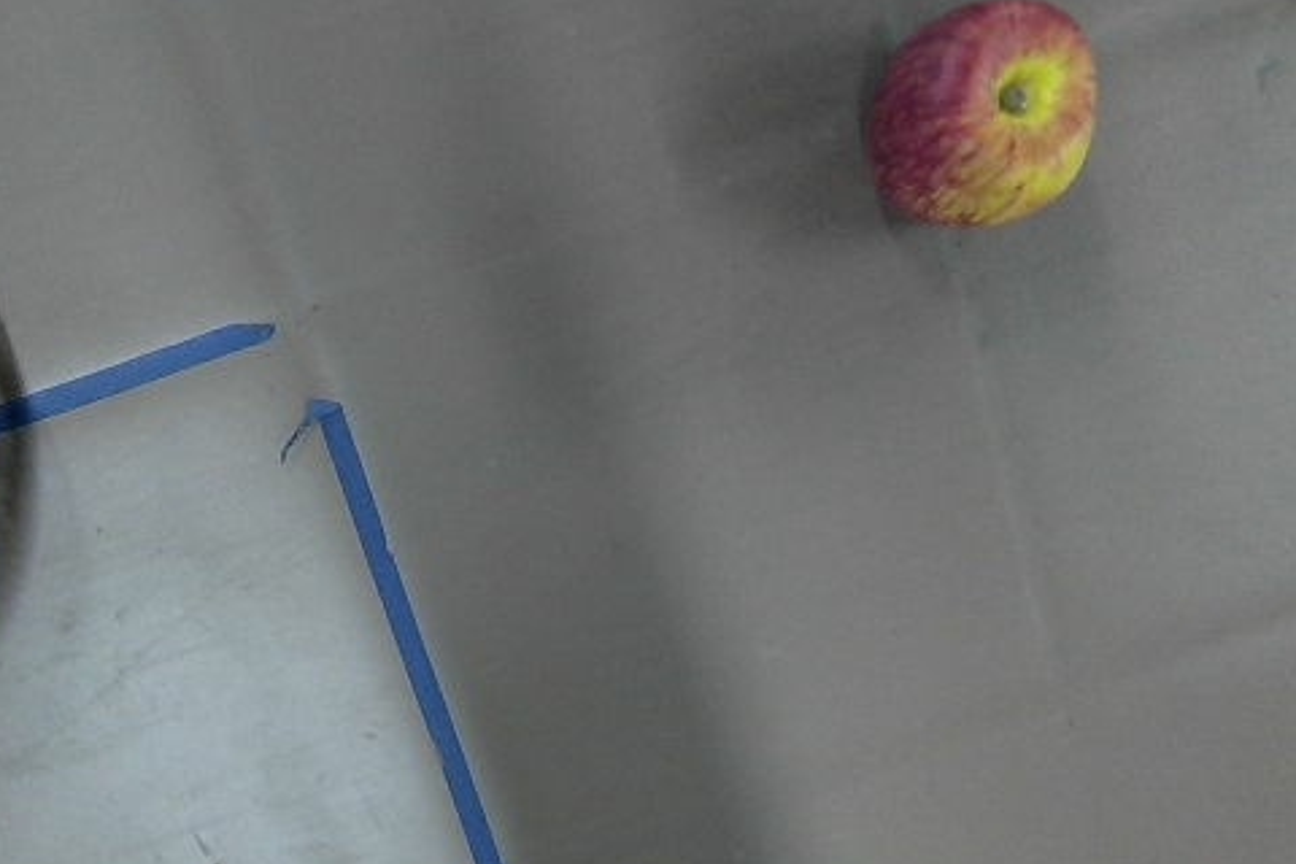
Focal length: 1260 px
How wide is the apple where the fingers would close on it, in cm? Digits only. 6.7
